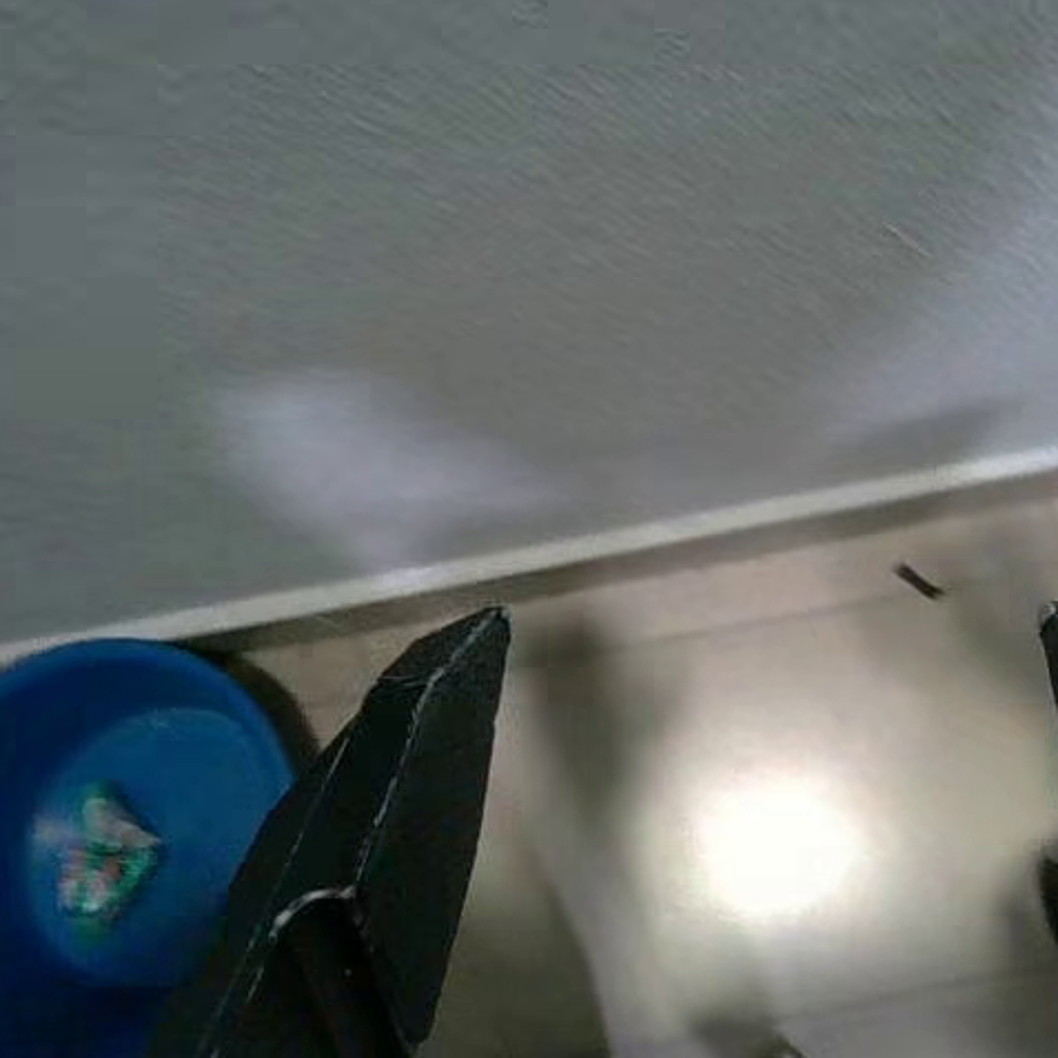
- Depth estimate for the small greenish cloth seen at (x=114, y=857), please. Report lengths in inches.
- 26.2 in.
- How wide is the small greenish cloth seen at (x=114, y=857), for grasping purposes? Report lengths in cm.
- Roughly 6.5 cm.
